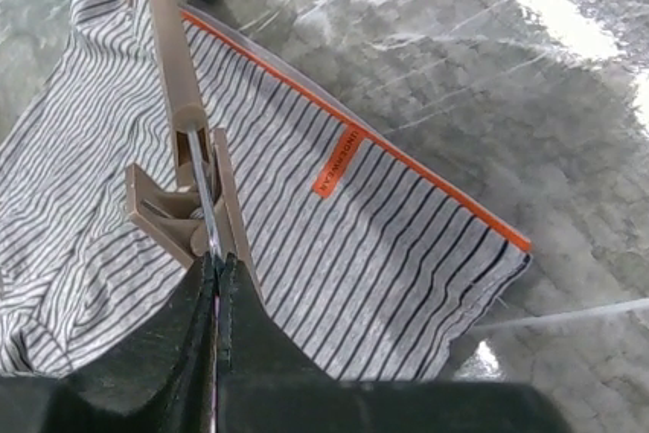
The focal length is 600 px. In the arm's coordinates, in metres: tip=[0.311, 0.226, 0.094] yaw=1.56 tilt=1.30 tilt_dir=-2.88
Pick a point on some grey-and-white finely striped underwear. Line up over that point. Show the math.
Grey-and-white finely striped underwear: pixel (380, 263)
Spot straight below the gripper: (396, 306)
Gap right in the picture ≈ -0.005 m
Gap up in the picture ≈ 0.016 m
Picture right, in the arm's axes = (cos(yaw), sin(yaw)) = (cos(1.56), sin(1.56)) = (0.011, 1.000)
Picture up, in the arm's axes = (-sin(yaw), cos(yaw)) = (-1.000, 0.011)
Move = gap right × picture right + gap up × picture up = -0.005 × (0.011, 1.000) + 0.016 × (-1.000, 0.011) = (-0.016, -0.005) m
Target = tip + move = (0.311, 0.226) + (-0.016, -0.005) = (0.295, 0.221) m
Length of the move = √((-0.016)² + (-0.005)²) = 0.017 m
Lined up already (within 0.02 m)? 0.017 < 0.02, so yes
